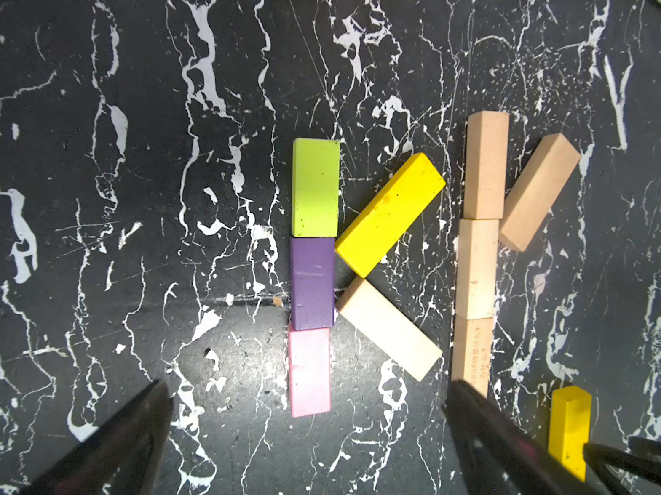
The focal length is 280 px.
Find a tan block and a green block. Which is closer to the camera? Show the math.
Tan block: pixel (555, 159), depth ~ 22.6 cm
Green block: pixel (317, 153), depth ~ 18.5 cm
Comparison: 18.5 < 22.6
Closer: green block
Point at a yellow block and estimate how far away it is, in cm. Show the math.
Pixel: (381, 224)
Edges: (347, 263), (432, 165)
Size in the image = sqrt((432 - 347)**2 + (263 - 165)**2) = 130 px
Actual size ~ 9.1 cm
Distance from the camera = focal length * actual size / size in the image = 280 * 9.1 / 130 = 19.6 cm
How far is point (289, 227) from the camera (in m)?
0.20
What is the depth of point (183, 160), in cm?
18.3
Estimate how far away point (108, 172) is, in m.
0.17
